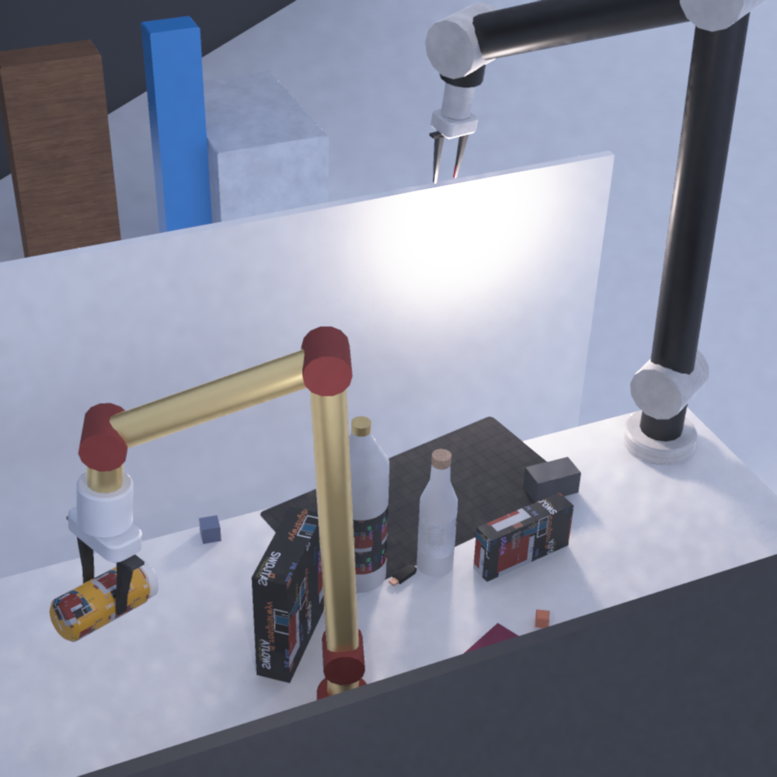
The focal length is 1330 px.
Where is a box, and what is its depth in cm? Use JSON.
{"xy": [522, 536], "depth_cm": 214.4}
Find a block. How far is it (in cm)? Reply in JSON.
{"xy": [552, 479], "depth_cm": 229.8}
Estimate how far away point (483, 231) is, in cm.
259.2
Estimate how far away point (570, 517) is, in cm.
219.2
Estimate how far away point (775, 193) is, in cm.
476.7
